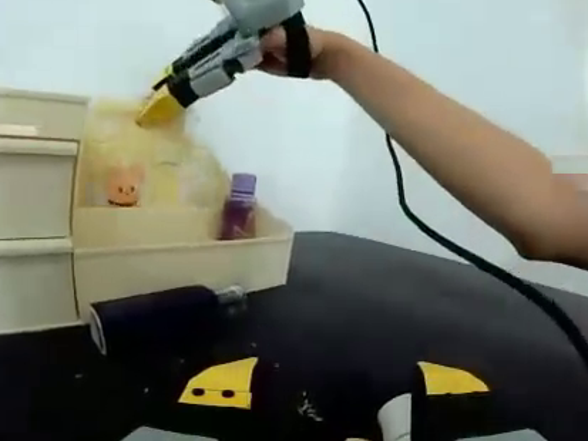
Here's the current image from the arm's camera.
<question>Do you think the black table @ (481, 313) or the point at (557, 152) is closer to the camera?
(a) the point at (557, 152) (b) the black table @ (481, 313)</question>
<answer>b</answer>
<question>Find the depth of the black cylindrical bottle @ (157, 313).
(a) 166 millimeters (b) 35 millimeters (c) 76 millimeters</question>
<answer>a</answer>
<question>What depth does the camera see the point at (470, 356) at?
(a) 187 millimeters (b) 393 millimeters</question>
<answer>a</answer>
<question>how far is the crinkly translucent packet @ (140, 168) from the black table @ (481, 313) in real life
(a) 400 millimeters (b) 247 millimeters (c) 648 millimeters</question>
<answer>a</answer>
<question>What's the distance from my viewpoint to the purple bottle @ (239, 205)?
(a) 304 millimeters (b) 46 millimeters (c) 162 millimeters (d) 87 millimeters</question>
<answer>a</answer>
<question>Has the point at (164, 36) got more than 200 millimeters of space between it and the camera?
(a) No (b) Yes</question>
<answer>b</answer>
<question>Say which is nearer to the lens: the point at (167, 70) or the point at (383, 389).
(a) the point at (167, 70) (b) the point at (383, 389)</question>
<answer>b</answer>
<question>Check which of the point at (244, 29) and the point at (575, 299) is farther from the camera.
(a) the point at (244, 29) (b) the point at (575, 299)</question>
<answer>b</answer>
